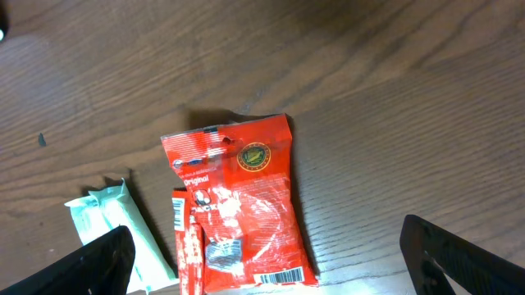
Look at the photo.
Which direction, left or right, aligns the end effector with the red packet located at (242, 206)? I'm going with left.
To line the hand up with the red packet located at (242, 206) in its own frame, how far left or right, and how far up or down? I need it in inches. Move 0.6 in to the left and 2.7 in down.
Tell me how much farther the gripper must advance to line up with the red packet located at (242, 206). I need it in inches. Something like 4.5 in.
